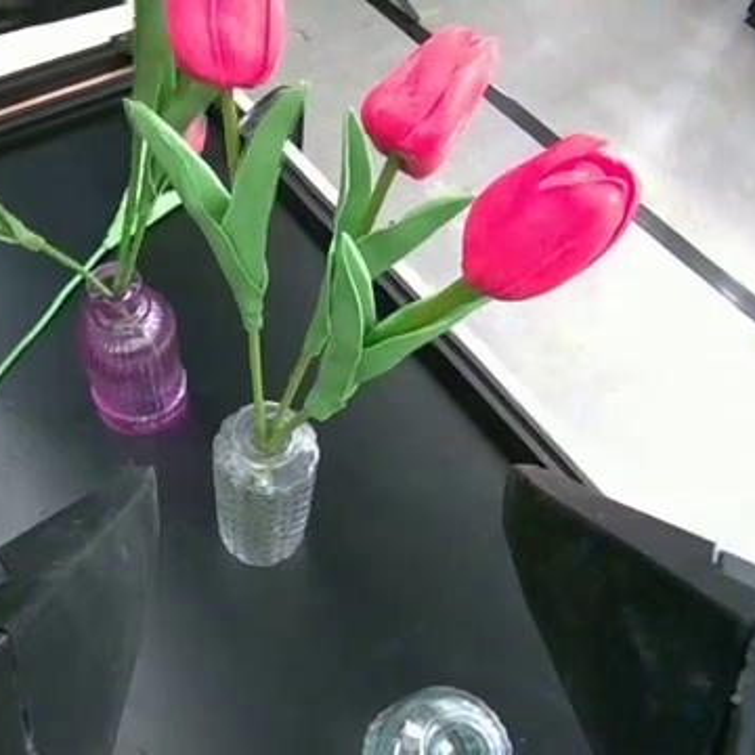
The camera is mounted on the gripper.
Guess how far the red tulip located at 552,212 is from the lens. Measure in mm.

153 mm

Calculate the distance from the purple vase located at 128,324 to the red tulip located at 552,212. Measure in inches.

11.2 in

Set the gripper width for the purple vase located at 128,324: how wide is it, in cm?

5.7 cm

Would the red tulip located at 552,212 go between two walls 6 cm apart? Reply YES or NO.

YES

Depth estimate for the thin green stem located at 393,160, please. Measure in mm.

214 mm

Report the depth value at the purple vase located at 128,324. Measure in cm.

39.4 cm

